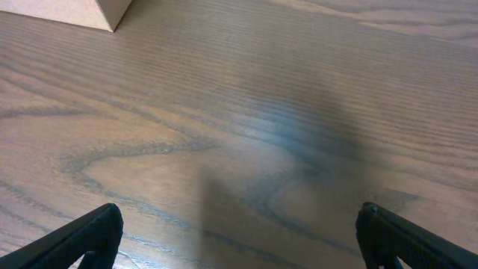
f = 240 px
To get my fingers lined up with the box at (90, 13), which way and how far do I move sideways?
Answer:
Left 0.136 m.
Approach-axis distance from fingertips to the box at (90, 13), please.
Answer:
0.174 m.
